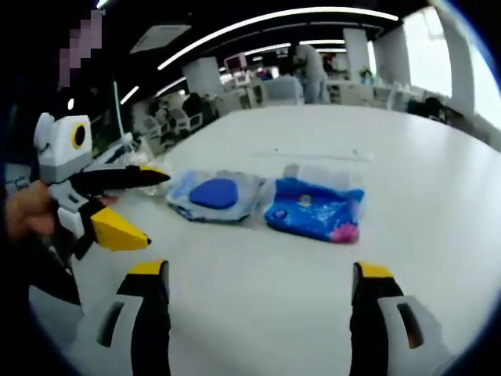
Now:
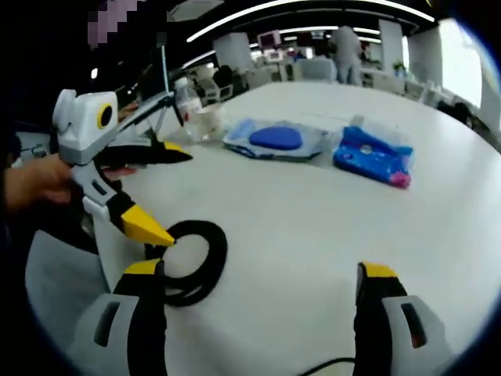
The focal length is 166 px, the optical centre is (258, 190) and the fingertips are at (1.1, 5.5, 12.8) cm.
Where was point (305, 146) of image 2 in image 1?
[239, 203]
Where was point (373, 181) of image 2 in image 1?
[312, 241]
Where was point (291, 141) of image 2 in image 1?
[227, 198]
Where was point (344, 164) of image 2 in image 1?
[277, 224]
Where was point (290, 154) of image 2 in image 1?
[221, 217]
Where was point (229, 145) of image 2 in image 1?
[171, 204]
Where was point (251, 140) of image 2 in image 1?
[191, 198]
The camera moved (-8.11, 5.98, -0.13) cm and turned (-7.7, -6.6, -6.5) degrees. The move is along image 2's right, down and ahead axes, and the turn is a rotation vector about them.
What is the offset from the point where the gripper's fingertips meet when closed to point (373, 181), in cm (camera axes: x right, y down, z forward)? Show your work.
Match in image 1: (312, 241)
Lens distortion: too large to triangulate
Depth ≈ 19.8 cm
Right of the camera ≈ 16.5 cm
Down from the camera ≈ -1.4 cm
Offset = (right, down, depth) - fingertips = (16.5, -1.4, 19.8) - (1.1, 5.5, 12.8) = (15.4, -6.9, 7.0) cm
If I closed now, would that point be between the fingertips? no
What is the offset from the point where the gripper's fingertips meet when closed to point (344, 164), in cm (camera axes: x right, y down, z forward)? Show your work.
Match in image 1: (277, 224)
Lens distortion: too large to triangulate
Depth ≈ 22.2 cm
Right of the camera ≈ 12.8 cm
Down from the camera ≈ -4.0 cm
Offset = (right, down, depth) - fingertips = (12.8, -4.0, 22.2) - (1.1, 5.5, 12.8) = (11.7, -9.5, 9.4) cm
If I closed now, would that point be between the fingertips? no
